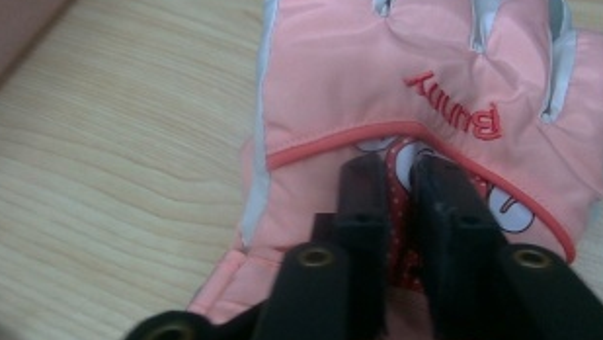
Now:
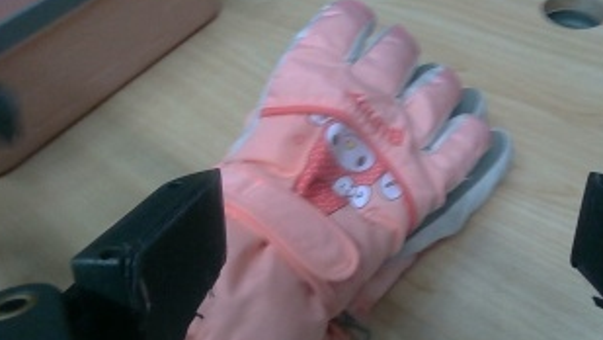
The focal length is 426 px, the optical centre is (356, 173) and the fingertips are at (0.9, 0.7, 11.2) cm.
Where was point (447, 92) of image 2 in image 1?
[537, 3]
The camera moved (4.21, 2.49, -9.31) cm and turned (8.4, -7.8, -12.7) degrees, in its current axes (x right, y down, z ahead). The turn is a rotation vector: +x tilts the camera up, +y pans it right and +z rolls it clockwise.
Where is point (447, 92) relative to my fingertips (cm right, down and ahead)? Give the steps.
Match in image 1: (537, 3)
Lens distortion: small
Corrected for the turn = (537, 3) rotated by (-8.4, 7.8, 12.7) degrees = (629, 113)
Shift in x = 629 − 447 = 182 px
Pixels from centre = 629 − 356 = 273 px
Depth = (focal length × move right − pixels from centre × move ahead) / shift = (426 × 4.21 − 273 × (-9.31)) / 182 = (1793.46 − (-2541.63)) / 182 = 4335.09 / 182 = 23.8 cm
Right of the camera = (x − centre x) × depth / focal length = (447 − 356) × 23.8 / 426 = 5.1 cm
Down from the camera = (y − centre y) × depth / focal length = (92 − 173) × 23.8 / 426 = -4.5 cm
From the fingertips = (right, down, depth) − fingertips = (5.1, -4.5, 23.8) − (0.9, 0.7, 11.2) = (4.2, -5.2, 12.6) cm
Between the fingers? no
